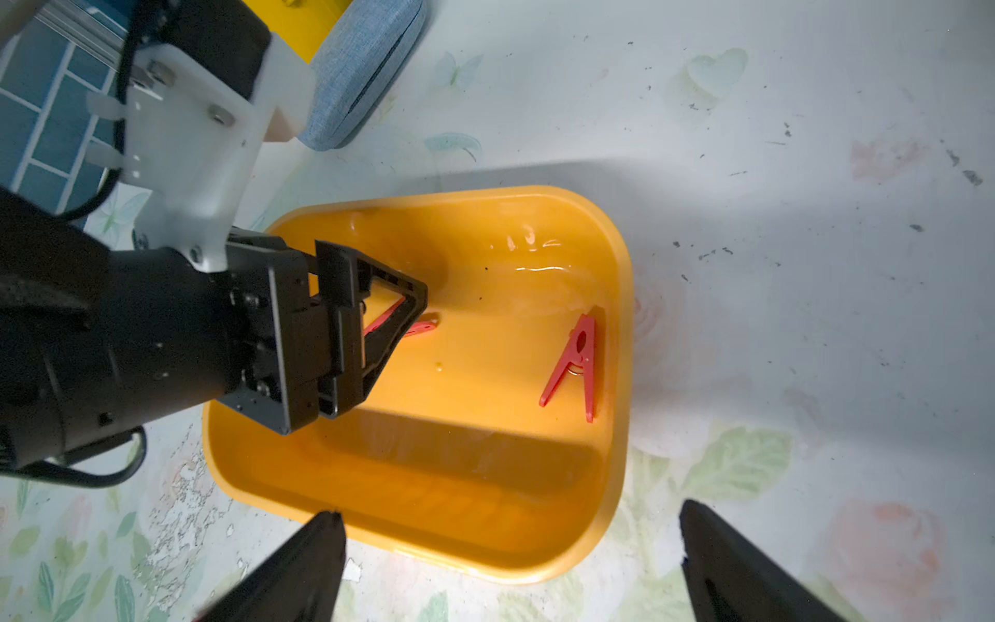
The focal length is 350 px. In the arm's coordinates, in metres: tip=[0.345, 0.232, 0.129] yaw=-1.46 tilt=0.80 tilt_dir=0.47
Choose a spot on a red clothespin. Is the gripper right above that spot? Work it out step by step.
Red clothespin: pixel (578, 353)
Spot straight below the gripper: (571, 471)
Offset right in the picture: about 0.009 m
Offset up in the picture: about 0.061 m
Picture right, in the arm's axes = (cos(yaw), sin(yaw)) = (cos(-1.46), sin(-1.46)) = (0.111, -0.994)
Picture up, in the arm's axes = (-sin(yaw), cos(yaw)) = (0.994, 0.111)
Move = offset right * picture right + offset up * picture up = 0.009 * (0.111, -0.994) + 0.061 * (0.994, 0.111) = (0.062, -0.002) m
New position = tip + move = (0.345, 0.232) + (0.062, -0.002) = (0.407, 0.230) m
Length of the move = sqrt(0.062^2 + (-0.002)^2) = 0.062 m
Lined up (within 0.02 m)? 0.062 >= 0.02, so no
